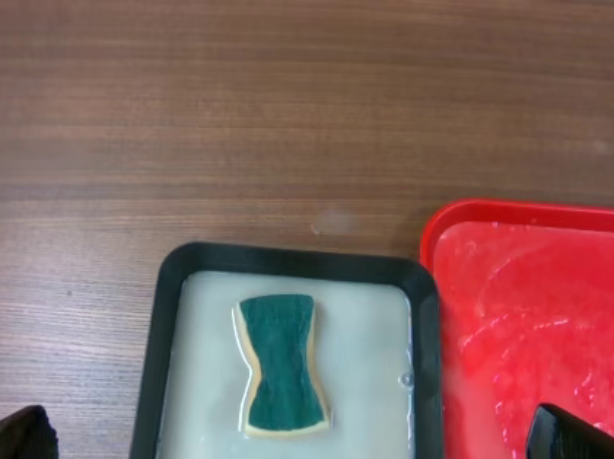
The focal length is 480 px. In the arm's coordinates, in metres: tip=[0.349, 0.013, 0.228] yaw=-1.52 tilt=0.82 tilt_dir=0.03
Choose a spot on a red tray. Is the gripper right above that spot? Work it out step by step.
Red tray: at (601, 297)
Going straight down, the gripper lands at: (281, 438)
Error right in the picture ≈ 0.243 m
Error up in the picture ≈ 0.103 m
Picture right, in the arm's axes = (cos(yaw), sin(yaw)) = (cos(-1.52), sin(-1.52)) = (0.051, -0.999)
Picture up, in the arm's axes = (-sin(yaw), cos(yaw)) = (0.999, 0.051)
Move = error right * picture right + error up * picture up = 0.243 * (0.051, -0.999) + 0.103 * (0.999, 0.051) = (0.115, -0.238) m
Goal = tip + move = (0.349, 0.013) + (0.115, -0.238) = (0.464, -0.225) m
Distance to move = sqrt(0.115^2 + (-0.238)^2) = 0.264 m
Lined up (within 0.02 m)? 0.264 >= 0.02, so no
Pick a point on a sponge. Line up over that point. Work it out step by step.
Sponge: at (283, 413)
Going straight down, the gripper lands at: (281, 438)
Error right in the picture ≈ 0.001 m
Error up in the picture ≈ 0.015 m
Picture right, in the arm's axes = (cos(yaw), sin(yaw)) = (cos(-1.52), sin(-1.52)) = (0.051, -0.999)
Picture up, in the arm's axes = (-sin(yaw), cos(yaw)) = (0.999, 0.051)
Move = error right * picture right + error up * picture up = 0.001 * (0.051, -0.999) + 0.015 * (0.999, 0.051) = (0.015, 0.000) m
Goal = tip + move = (0.349, 0.013) + (0.015, 0.000) = (0.364, 0.013) m
Distance to move = sqrt(0.015^2 + 0.000^2) = 0.015 m
Already lined up (within 0.02 m)? 0.015 < 0.02, so yes
